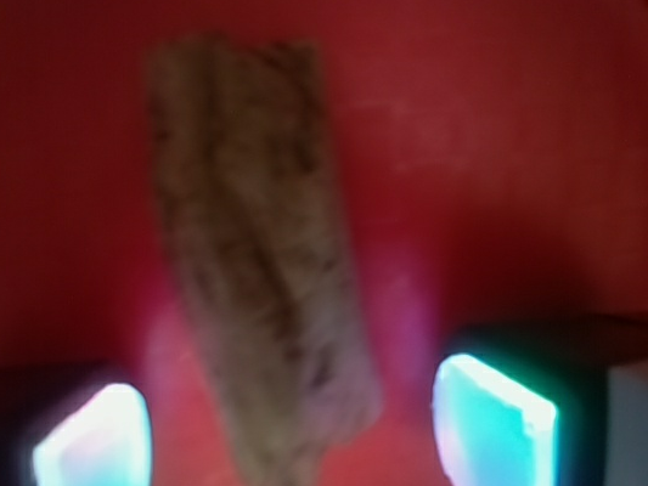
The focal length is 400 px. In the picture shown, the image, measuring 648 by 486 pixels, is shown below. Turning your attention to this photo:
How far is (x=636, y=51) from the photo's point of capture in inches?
2.19

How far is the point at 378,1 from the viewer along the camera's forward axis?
5.2 centimetres

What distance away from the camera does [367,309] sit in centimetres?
6.1

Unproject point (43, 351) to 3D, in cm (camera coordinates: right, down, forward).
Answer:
(-4.4, 1.7, 5.8)

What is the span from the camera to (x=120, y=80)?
0.051m

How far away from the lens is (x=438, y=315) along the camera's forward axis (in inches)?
2.46

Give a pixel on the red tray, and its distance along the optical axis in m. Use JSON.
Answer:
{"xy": [511, 126], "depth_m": 0.057}

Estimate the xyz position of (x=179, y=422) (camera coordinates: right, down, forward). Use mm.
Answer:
(-23, 29, 63)

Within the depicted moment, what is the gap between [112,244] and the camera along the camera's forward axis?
0.183 ft

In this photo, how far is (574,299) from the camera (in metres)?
0.064

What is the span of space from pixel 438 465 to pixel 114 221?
6.6cm

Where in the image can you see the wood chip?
(255, 261)

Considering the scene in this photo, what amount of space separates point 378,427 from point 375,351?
14 mm

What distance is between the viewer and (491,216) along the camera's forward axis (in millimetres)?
60

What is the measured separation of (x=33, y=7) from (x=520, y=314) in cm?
8.4
